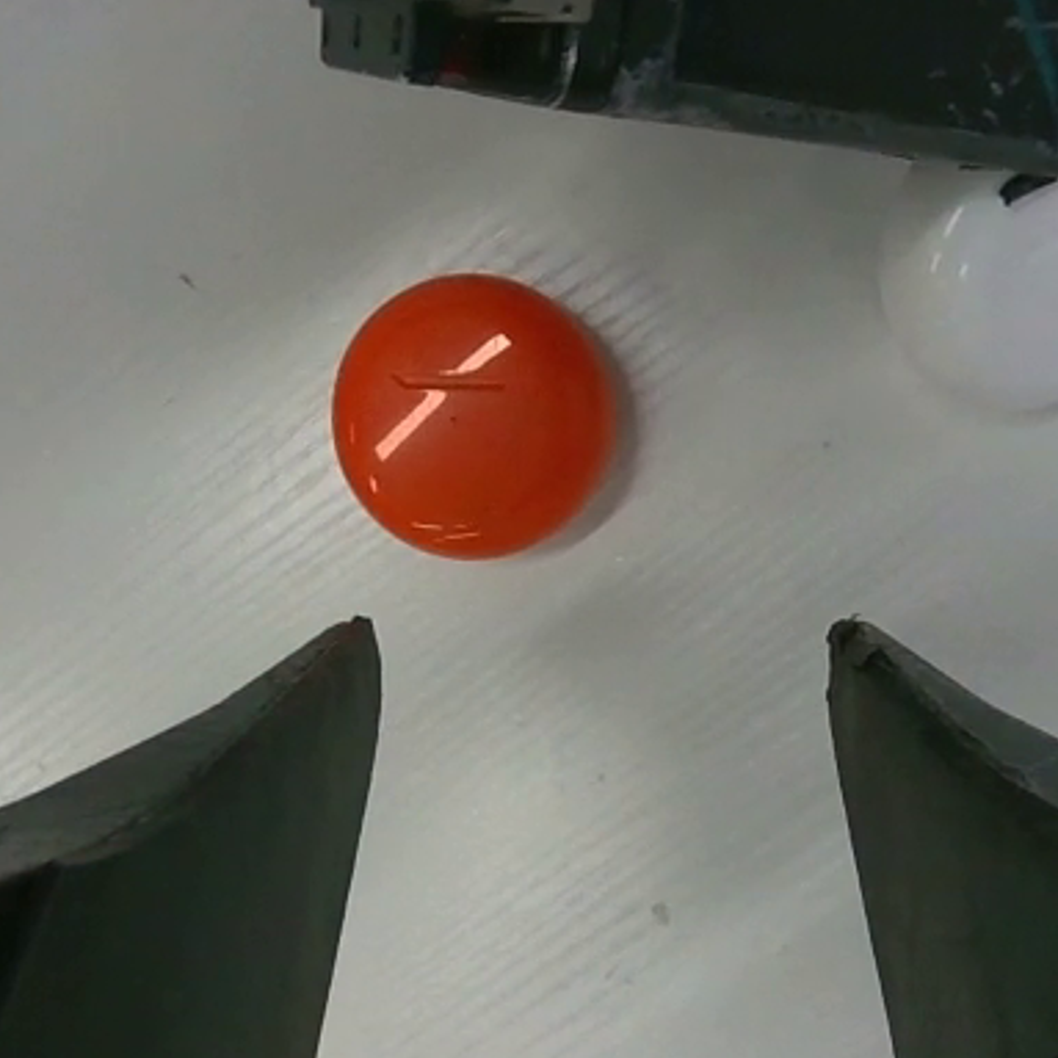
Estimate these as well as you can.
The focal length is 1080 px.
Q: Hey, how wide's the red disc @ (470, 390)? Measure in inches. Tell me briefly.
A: Somewhere near 1.9 in.
